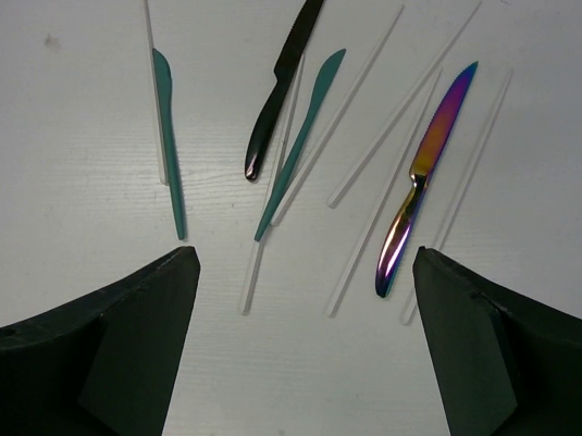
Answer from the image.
Input: Should the end effector go left or right so it's aligned with the knives at (285,74)?
Output: left
Input: distance camera the knives at (285,74)
(in inches) Leave out the unit.
Output: 15.0
